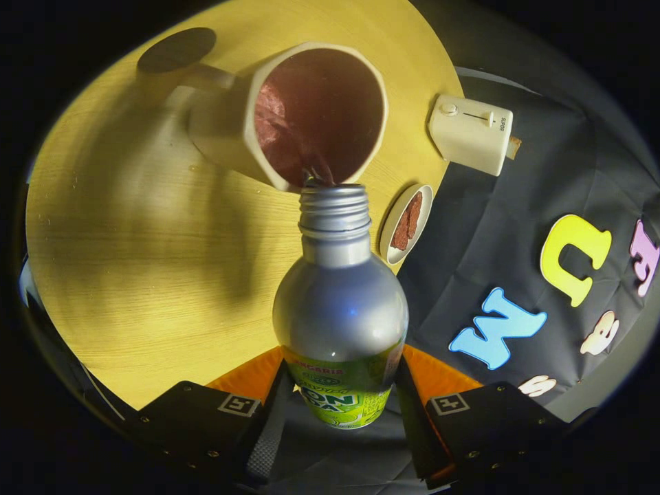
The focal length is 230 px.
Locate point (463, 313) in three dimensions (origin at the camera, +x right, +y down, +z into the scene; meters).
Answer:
(0.462, 0.260, 0.654)

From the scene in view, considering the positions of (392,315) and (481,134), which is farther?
(481,134)

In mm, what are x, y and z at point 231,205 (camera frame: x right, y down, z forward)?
(-102, -50, 213)

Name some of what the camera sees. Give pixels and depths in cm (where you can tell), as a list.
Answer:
- cream faceted ceramic cup [287, 110]
- cream appliance [471, 134]: 35.2 cm
- small dish [407, 223]: 52.2 cm
- round pale-wood bench [128, 261]
- dark round coaster [177, 49]

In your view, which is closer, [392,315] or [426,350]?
[392,315]

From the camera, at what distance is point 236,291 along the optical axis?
0.264 m

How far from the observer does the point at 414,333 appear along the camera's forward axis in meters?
0.750

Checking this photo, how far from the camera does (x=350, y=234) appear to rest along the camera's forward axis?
0.082 m

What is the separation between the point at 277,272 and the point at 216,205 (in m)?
0.140

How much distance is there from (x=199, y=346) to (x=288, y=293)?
0.857 feet

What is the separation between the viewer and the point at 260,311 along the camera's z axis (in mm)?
308

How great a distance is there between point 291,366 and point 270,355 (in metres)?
0.028

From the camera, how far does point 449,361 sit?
669 millimetres

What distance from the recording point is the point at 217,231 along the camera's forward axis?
0.701ft

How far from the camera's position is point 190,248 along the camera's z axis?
0.197 metres

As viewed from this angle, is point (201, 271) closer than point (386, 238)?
Yes

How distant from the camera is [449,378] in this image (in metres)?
0.083

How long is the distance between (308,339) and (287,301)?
20 mm
